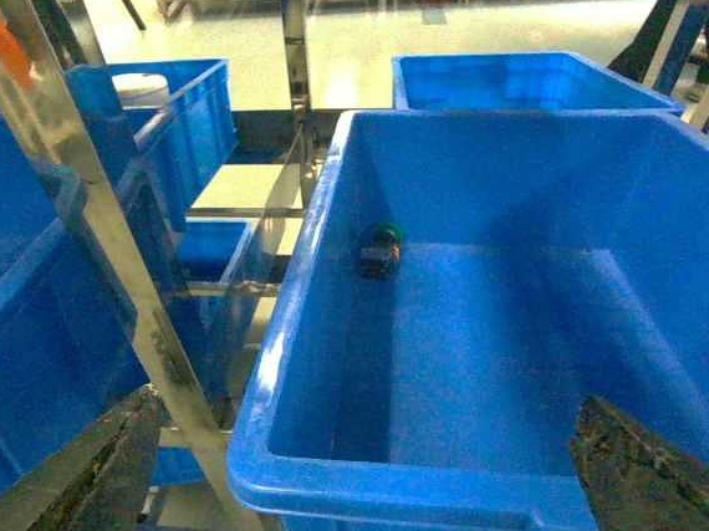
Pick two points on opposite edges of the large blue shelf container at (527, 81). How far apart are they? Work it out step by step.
Actual size ~ 34.4 cm
Edges: (393, 79), (637, 84)
Size in pixels = sqrt((637 - 393)**2 + (84 - 79)**2) = 244 px
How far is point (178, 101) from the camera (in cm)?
74.2
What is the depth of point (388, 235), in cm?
62.0
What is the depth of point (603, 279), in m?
0.576
